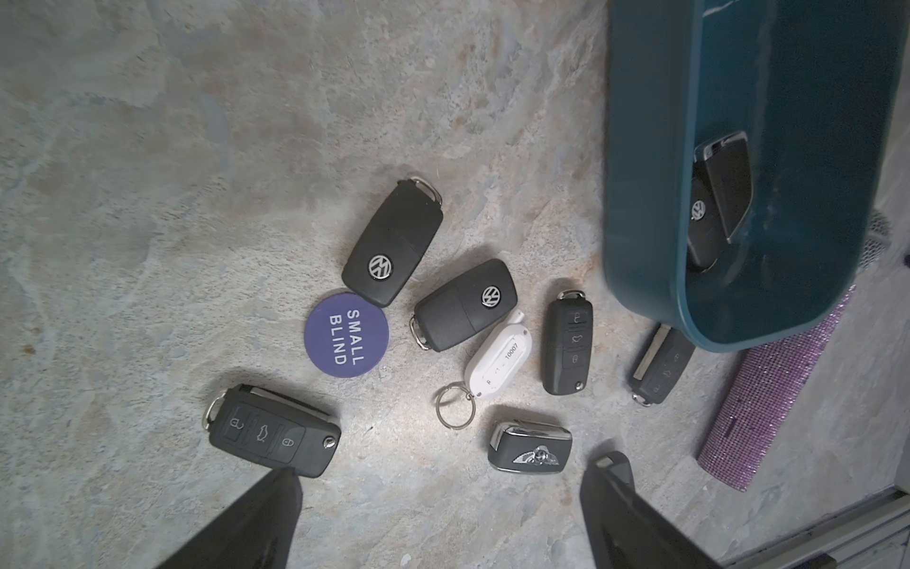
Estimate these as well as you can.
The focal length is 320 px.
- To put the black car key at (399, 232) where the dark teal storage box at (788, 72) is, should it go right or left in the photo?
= right
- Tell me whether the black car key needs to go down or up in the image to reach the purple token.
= down
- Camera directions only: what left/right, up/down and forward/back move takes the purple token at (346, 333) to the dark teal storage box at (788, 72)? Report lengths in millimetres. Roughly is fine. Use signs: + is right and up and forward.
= +303, +171, +47
